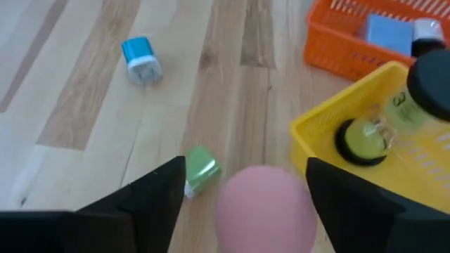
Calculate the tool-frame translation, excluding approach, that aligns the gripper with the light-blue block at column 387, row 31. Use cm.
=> Shift 15.3 cm right and 6.7 cm up.
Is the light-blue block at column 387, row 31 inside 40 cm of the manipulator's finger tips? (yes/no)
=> Yes.
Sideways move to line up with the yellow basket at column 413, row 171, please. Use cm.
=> From here, 15.6 cm right.
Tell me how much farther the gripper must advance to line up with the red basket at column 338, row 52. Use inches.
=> 5.1 in ahead.
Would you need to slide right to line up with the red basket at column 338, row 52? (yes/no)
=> Yes.
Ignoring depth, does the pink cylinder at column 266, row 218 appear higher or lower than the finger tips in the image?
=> The pink cylinder at column 266, row 218 is lower in the image.
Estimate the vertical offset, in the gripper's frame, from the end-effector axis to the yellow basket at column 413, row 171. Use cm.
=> Shift 5.1 cm down.
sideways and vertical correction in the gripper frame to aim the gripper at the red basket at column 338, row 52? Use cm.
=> Shift 9.5 cm right and 4.8 cm up.
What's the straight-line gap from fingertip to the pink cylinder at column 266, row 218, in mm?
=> About 28 mm straight-line.
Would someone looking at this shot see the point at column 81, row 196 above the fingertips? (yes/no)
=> No.
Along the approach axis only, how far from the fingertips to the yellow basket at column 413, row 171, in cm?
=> Around 8.0 cm forward.
